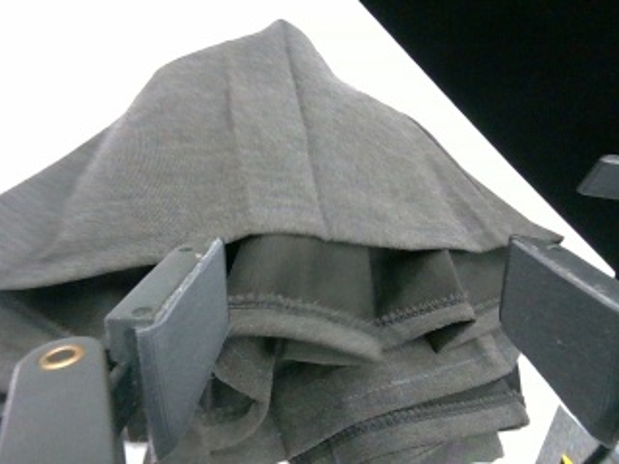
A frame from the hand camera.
What depth would a depth sensor at the camera report for the spot at (186,234), in centimeters? Approx. 16.3 cm
Estimate the camera's range to the stitched folds at (271,174). [centimeters] Approx. 17.1 cm
Distance of the spot at (345,99) from the lens, in centimeters? Approx. 21.4 cm
Estimate the camera's range to the spot at (453,399). [centimeters] Approx. 16.9 cm
How far off is the spot at (122,256) from the stitched folds at (271,174), in centimeters? Approx. 6.5 cm
For my depth test, please say which of the spot at (0,213) and the spot at (122,256) is the farther object. The spot at (0,213)
